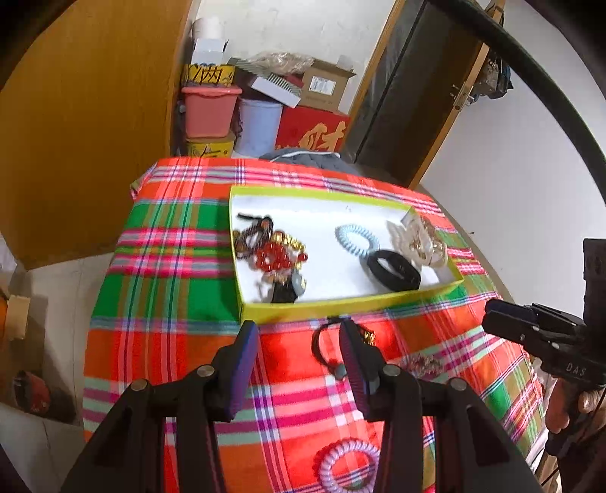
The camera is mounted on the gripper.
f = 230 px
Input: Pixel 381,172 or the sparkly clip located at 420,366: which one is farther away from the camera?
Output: pixel 381,172
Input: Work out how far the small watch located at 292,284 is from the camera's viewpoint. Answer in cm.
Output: 18.9 cm
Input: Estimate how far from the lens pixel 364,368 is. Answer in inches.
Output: 3.1 in
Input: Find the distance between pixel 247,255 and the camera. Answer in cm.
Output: 21.3 cm
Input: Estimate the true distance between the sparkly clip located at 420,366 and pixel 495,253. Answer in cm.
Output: 178.4 cm
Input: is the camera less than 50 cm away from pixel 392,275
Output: yes
